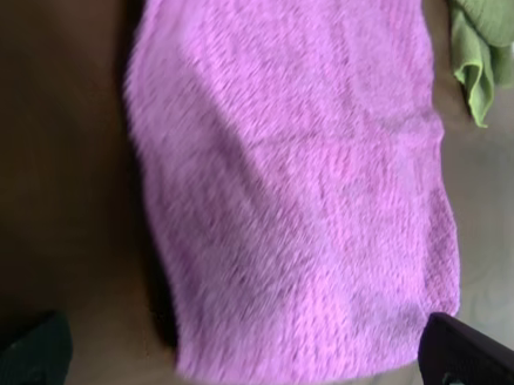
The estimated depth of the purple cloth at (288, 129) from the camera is 17.4 cm.
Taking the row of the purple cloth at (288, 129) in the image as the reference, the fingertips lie below it.
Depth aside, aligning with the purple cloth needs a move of 2.2 cm right and 2.3 cm up.
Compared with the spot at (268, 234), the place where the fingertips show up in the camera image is lower.
